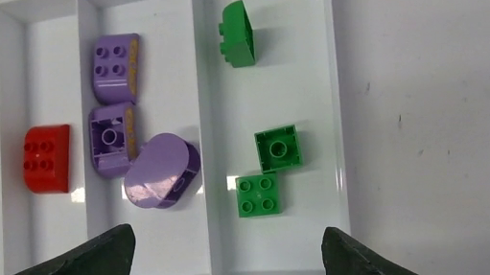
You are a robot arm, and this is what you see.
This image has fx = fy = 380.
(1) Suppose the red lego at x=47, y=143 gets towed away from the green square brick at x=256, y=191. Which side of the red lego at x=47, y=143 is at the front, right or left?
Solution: left
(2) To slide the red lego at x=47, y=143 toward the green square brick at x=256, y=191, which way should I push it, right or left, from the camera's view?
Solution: right
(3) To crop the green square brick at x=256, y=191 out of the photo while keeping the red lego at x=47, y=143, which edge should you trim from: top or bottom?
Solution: bottom
